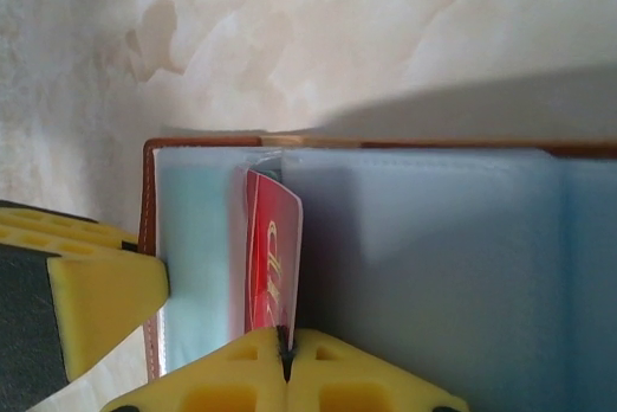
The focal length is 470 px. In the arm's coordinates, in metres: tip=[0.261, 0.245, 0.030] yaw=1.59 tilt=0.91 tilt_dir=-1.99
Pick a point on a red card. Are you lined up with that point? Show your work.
Red card: at (267, 246)
Where the gripper would land if it went straight down: (328, 339)
Error right in the picture ≈ -0.016 m
Error up in the picture ≈ 0.018 m
Picture right, in the arm's axes = (cos(yaw), sin(yaw)) = (cos(1.59), sin(1.59)) = (-0.019, 1.000)
Picture up, in the arm's axes = (-sin(yaw), cos(yaw)) = (-1.000, -0.019)
Move = error right × picture right + error up × picture up = -0.016 × (-0.019, 1.000) + 0.018 × (-1.000, -0.019) = (-0.018, -0.016) m
Goal = tip + move = (0.261, 0.245) + (-0.018, -0.016) = (0.243, 0.229) m
Distance to move = √((-0.018)² + (-0.016)²) = 0.024 m
Lined up (within 0.02 m)? 0.024 ≥ 0.02, so no
